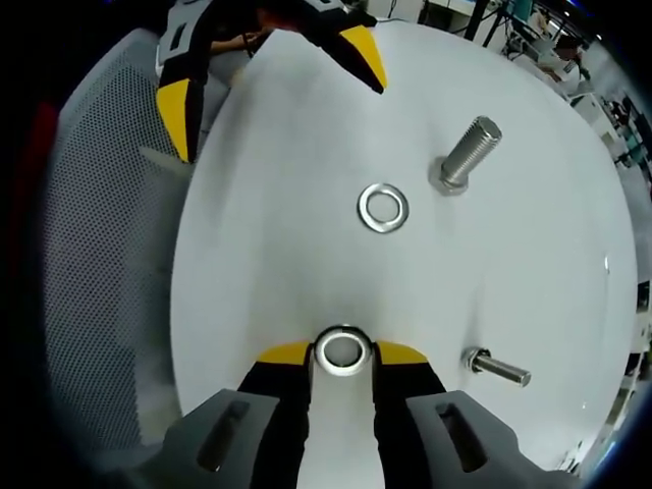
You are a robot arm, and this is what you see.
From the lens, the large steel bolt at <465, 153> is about 105 millimeters away.
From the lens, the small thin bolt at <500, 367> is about 86 millimeters away.
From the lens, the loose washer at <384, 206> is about 143 millimeters away.
